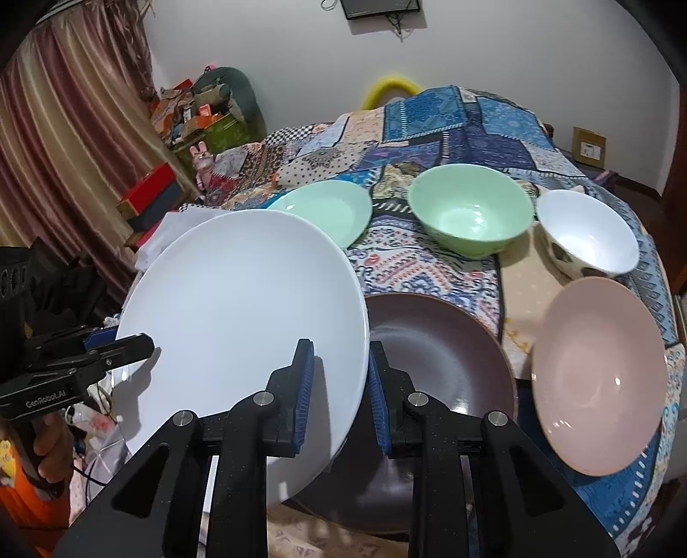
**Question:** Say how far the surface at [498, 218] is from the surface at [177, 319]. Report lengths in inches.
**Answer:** 13.5

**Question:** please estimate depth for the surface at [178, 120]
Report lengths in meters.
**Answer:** 1.290

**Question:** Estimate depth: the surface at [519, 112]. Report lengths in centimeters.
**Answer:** 49.7

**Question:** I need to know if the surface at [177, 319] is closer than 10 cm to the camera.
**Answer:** No.

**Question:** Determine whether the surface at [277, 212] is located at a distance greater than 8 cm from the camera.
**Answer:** Yes.

